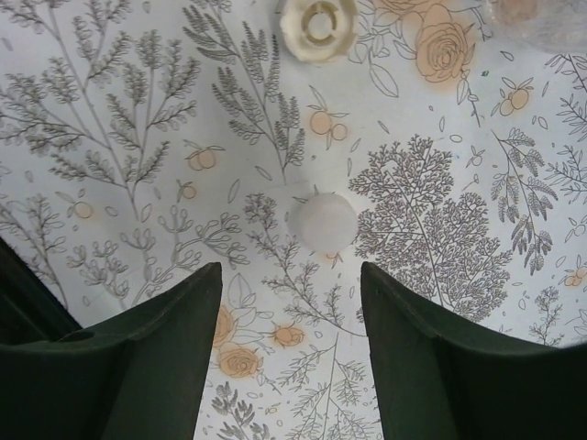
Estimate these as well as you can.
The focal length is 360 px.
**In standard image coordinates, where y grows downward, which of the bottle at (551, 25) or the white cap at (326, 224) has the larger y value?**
the white cap

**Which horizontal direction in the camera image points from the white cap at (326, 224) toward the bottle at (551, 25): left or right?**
right

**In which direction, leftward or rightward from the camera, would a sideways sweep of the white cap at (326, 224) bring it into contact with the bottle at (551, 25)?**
rightward

